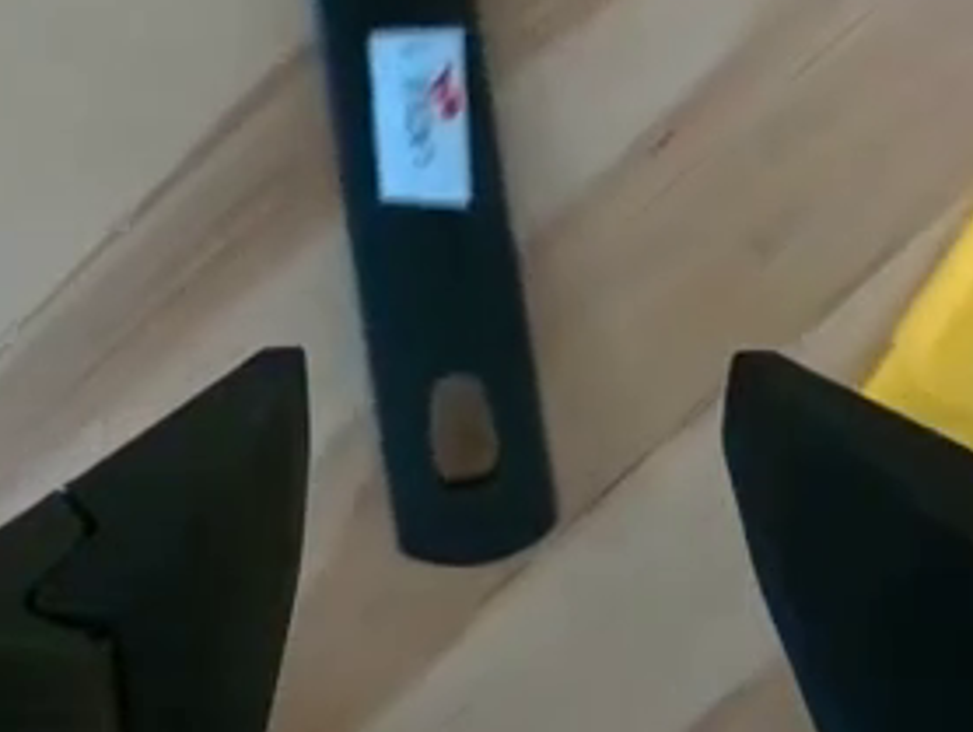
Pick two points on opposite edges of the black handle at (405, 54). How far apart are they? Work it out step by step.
Physical span ≈ 2.0 cm
Edges: (326, 67), (478, 44)
Apparent span = √((478 − 326)² + (67 − 44)²) = 154 px
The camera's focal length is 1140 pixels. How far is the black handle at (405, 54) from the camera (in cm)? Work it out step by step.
Distance from the camera = focal length × physical span / apparent span = 1140 × 2.0 / 154 = 14.8 cm
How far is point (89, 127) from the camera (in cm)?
15.3
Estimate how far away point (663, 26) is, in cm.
15.7
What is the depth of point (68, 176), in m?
0.155
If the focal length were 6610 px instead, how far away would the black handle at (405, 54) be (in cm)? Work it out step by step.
Distance from the camera = focal length × physical span / apparent span = 6610 × 2.0 / 154 = 85.8 cm
